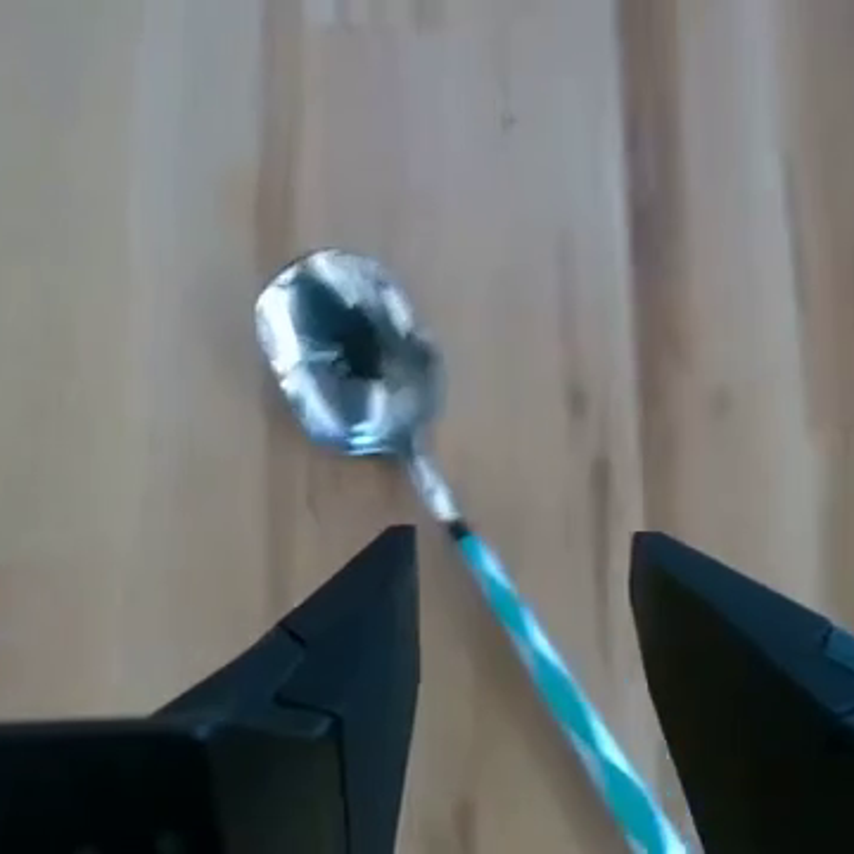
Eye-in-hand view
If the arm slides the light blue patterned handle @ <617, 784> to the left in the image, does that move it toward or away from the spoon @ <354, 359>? Toward.
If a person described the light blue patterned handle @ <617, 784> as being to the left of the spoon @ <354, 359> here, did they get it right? No.
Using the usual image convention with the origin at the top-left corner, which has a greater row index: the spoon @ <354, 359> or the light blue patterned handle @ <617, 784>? The light blue patterned handle.
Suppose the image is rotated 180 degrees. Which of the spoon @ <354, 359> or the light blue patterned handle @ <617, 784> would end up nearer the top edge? The light blue patterned handle.
